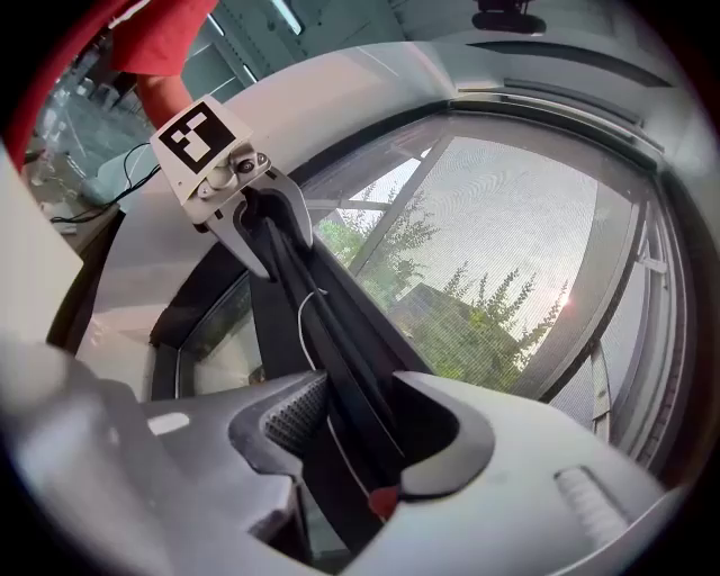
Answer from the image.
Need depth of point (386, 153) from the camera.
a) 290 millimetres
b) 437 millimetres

b

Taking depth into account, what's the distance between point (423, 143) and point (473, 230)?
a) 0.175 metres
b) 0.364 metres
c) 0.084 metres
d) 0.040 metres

b

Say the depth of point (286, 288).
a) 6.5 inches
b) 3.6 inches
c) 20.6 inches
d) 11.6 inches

a

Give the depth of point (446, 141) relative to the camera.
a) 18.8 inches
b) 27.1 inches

a

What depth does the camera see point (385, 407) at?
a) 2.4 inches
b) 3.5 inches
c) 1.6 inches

b

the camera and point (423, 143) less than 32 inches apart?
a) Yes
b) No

a

